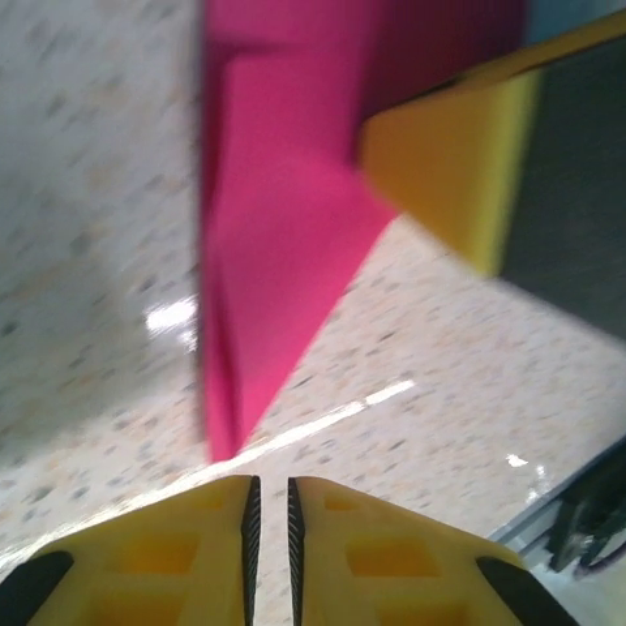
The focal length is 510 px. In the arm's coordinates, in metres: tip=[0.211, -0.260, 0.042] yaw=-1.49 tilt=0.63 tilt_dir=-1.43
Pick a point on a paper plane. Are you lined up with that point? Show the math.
Paper plane: pixel (268, 235)
Spot straight below the gripper: (190, 410)
Gap right in the picture: about 0.021 m
Gap up in the picture: about 0.039 m
Picture right, in the arm's axes = (cos(yaw), sin(yaw)) = (cos(-1.49), sin(-1.49)) = (0.081, -0.997)
Picture up, in the arm's axes = (-sin(yaw), cos(yaw)) = (0.997, 0.081)
Move = gap right * picture right + gap up * picture up = 0.021 * (0.081, -0.997) + 0.039 * (0.997, 0.081) = (0.041, -0.018) m
Target = tip + move = (0.211, -0.260) + (0.041, -0.018) = (0.252, -0.278) m
Length of the move = sqrt(0.041^2 + (-0.018)^2) = 0.045 m
Lined up (within 0.02 m)? 0.045 >= 0.02, so no
